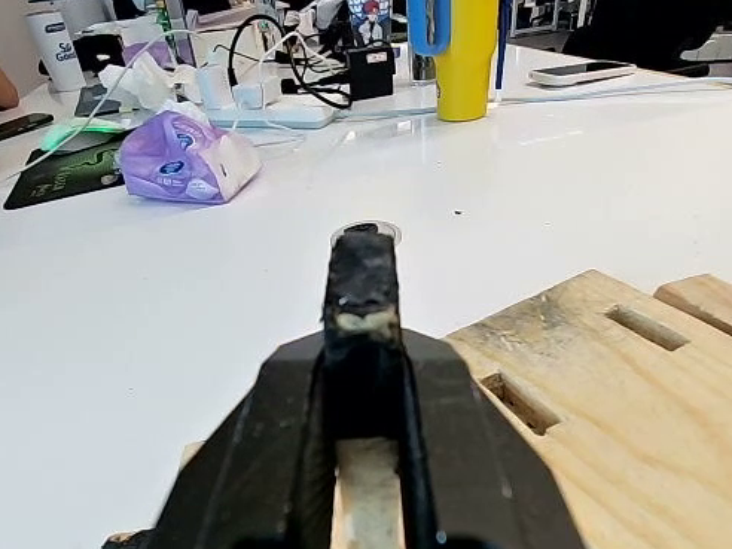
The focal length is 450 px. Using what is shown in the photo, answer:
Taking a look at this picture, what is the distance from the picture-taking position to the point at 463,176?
17.74 inches

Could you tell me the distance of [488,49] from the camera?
1.960ft

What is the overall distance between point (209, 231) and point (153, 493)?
0.25m

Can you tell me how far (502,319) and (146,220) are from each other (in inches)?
13.33

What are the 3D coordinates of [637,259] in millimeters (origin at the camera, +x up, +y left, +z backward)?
(9, -180, -304)

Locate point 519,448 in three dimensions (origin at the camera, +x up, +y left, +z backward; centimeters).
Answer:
(-2.5, -2.2, -6.2)

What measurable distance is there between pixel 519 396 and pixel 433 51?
51.1 cm

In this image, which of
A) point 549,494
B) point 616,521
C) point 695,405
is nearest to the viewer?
point 549,494

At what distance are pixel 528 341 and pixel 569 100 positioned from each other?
0.55 m

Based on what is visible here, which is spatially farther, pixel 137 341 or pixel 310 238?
pixel 310 238

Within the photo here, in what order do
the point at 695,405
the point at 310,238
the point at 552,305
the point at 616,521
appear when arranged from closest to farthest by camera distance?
the point at 616,521, the point at 695,405, the point at 552,305, the point at 310,238

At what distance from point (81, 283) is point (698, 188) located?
49.7 centimetres

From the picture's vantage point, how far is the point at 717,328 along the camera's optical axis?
0.721 ft

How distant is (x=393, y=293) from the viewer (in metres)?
0.08

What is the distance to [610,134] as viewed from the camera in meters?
0.52

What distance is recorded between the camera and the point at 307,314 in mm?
278

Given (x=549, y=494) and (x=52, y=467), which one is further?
(x=52, y=467)

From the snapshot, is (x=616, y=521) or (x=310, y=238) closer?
(x=616, y=521)

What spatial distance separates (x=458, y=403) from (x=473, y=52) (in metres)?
0.61

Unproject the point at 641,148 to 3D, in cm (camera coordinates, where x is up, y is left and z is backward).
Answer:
(12.8, -28.1, -47.6)

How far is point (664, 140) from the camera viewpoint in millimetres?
488

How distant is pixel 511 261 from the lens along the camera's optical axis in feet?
1.02

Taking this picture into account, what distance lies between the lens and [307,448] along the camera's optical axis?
2.40 inches
